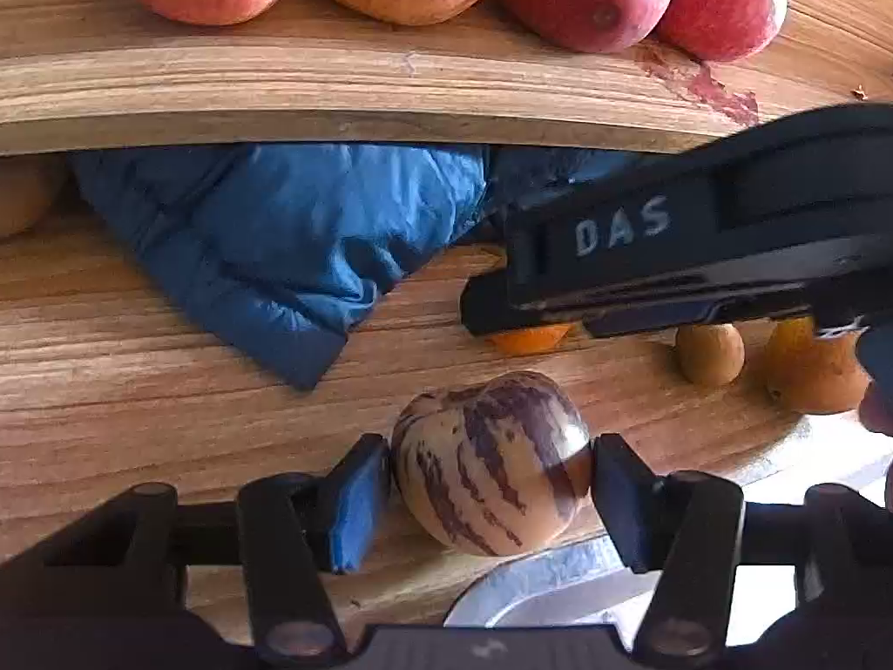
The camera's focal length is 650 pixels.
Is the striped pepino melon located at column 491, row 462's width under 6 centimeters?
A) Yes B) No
A

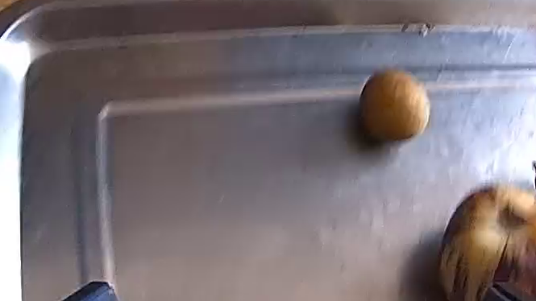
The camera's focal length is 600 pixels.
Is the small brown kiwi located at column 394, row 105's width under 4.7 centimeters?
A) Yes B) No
A

